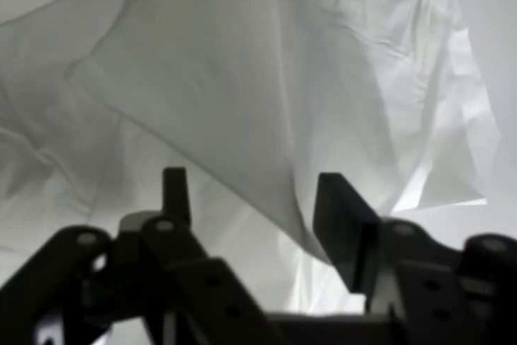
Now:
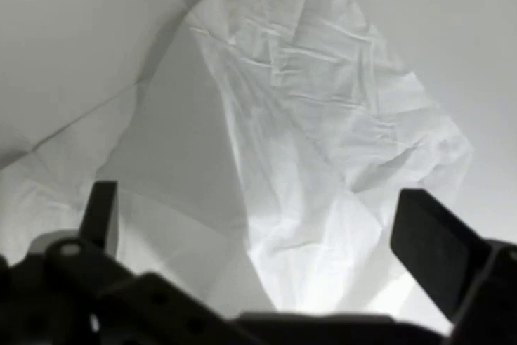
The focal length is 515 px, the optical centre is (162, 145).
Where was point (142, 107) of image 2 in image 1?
out of view
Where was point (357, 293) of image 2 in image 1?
hidden
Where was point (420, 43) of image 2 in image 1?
out of view
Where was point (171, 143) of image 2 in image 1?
[185, 63]
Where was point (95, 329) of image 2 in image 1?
on the gripper
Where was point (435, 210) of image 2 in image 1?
on the gripper
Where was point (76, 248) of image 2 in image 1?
on the gripper
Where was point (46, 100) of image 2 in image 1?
out of view
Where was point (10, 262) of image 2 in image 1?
out of view
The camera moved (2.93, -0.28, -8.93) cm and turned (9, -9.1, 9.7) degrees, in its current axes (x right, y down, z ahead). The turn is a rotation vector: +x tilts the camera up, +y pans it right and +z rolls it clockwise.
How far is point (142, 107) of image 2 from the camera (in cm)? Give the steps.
In image 1: out of view, so can't triangulate
Estimated depth ≈ 26.4 cm
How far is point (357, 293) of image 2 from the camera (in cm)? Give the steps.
In image 1: hidden, so can't triangulate
Estimated depth ≈ 31.5 cm
